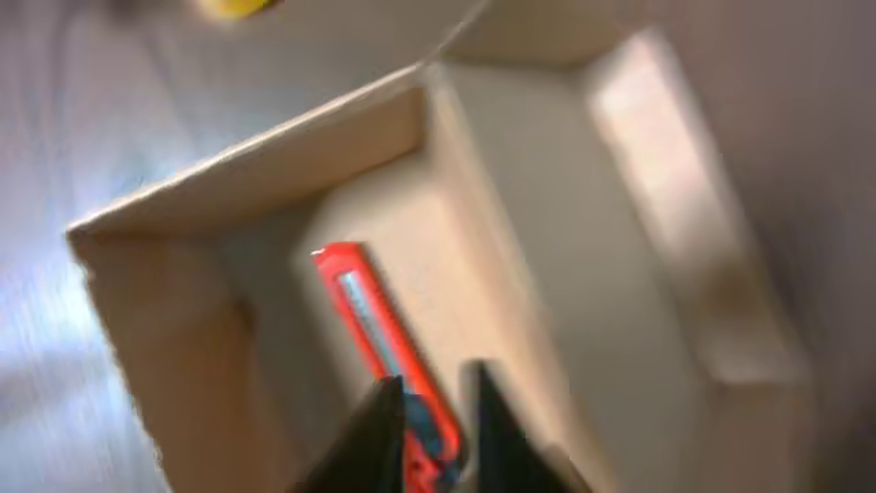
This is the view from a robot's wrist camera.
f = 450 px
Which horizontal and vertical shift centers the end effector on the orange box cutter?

Move the gripper 0.0 cm right and 11.7 cm down.

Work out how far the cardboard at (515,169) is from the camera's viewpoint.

Roughly 17.1 cm from the viewpoint.

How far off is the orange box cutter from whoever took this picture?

The depth is 24.3 cm.

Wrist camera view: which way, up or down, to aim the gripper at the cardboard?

Go up.

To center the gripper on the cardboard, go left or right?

Right, that's it.

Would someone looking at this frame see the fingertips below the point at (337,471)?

No.

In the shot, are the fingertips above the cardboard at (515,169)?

No.

